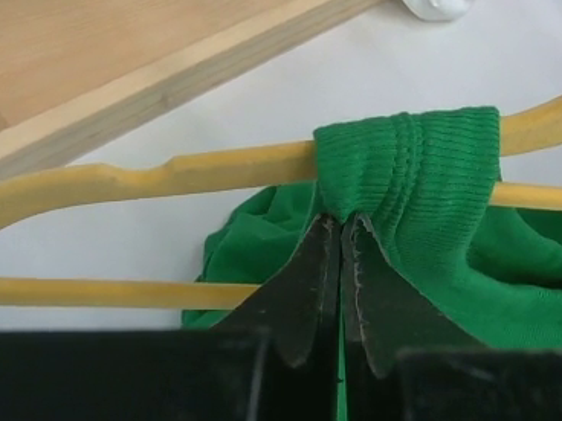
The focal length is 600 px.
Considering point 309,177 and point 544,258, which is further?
point 544,258

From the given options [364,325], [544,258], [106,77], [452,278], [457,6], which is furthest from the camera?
[457,6]

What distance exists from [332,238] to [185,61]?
31.4 cm

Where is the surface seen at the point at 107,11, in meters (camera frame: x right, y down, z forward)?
(-0.134, -0.155, 0.464)

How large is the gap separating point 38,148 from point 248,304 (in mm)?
319

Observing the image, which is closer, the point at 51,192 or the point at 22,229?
the point at 51,192

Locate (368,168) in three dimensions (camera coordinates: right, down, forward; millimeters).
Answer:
(20, -10, 136)

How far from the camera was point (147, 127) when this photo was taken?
17.38 inches

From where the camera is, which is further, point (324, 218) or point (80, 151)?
point (80, 151)

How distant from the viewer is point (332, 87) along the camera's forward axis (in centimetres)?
50.0

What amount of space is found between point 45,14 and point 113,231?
0.178 metres

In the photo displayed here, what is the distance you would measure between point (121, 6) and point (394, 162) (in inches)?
15.60

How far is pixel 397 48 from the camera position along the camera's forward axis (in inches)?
21.19

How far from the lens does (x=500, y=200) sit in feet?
0.518

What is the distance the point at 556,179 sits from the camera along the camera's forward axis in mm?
531

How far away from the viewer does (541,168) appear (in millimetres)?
530

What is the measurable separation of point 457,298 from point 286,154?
7.2cm

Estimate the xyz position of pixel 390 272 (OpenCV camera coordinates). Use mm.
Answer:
(19, 11, 105)

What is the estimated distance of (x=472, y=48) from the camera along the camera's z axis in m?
0.567

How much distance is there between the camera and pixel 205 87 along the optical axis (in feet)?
1.502

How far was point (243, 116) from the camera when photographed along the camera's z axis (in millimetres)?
466

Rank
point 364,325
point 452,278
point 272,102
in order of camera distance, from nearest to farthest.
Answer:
point 364,325, point 452,278, point 272,102

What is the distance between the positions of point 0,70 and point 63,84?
4.1 cm
